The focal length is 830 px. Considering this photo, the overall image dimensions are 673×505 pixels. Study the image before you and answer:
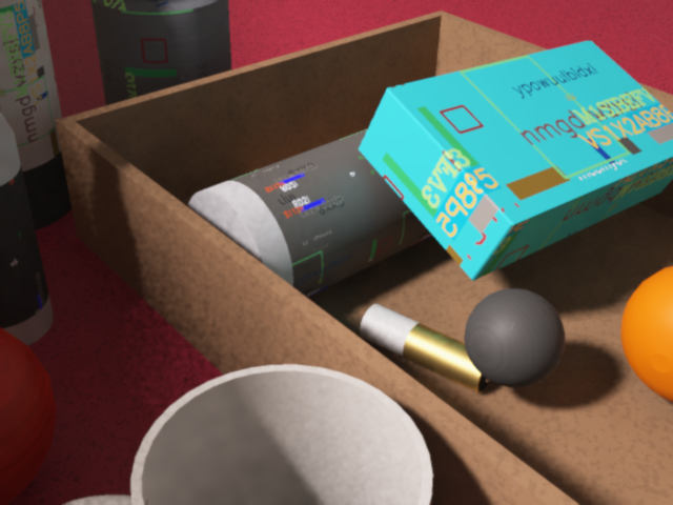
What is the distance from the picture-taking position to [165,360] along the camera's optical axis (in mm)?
402

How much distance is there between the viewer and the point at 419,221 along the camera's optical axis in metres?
0.441

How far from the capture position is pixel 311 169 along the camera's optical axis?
1.351ft

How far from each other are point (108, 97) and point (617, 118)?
1.045ft

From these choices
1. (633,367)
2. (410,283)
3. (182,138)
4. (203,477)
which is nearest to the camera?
(203,477)

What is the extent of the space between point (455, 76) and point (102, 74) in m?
0.249

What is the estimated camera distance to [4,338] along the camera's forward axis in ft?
1.037

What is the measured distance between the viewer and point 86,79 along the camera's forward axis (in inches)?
26.61

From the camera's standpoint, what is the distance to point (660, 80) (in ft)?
2.309

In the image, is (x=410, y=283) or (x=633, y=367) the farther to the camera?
(x=410, y=283)

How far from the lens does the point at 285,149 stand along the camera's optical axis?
55.8 cm

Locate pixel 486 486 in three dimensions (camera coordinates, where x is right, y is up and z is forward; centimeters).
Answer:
(4.8, -7.5, 26.4)

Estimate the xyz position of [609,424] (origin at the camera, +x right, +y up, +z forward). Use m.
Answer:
(0.122, -0.077, 0.370)

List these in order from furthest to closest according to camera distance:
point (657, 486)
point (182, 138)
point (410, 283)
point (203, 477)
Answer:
1. point (182, 138)
2. point (410, 283)
3. point (657, 486)
4. point (203, 477)

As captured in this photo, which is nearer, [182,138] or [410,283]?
[410,283]

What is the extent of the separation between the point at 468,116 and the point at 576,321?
12.2 cm

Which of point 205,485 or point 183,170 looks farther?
point 183,170

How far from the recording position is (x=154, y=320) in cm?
42.6

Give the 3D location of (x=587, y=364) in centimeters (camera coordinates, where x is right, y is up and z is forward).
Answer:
(12.2, -5.4, 40.2)

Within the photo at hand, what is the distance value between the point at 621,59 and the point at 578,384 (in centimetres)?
44.5

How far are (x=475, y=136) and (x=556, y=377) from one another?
4.75 inches

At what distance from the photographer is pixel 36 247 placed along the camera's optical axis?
397 mm

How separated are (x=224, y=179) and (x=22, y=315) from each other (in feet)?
0.574
